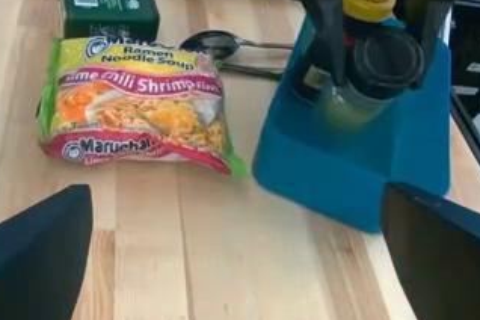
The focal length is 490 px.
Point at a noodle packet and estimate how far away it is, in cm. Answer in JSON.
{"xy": [138, 116], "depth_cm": 33.2}
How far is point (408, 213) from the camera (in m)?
0.10
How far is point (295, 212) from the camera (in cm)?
35.7
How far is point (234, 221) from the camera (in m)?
0.34
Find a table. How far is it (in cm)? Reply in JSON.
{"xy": [213, 252], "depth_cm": 32.2}
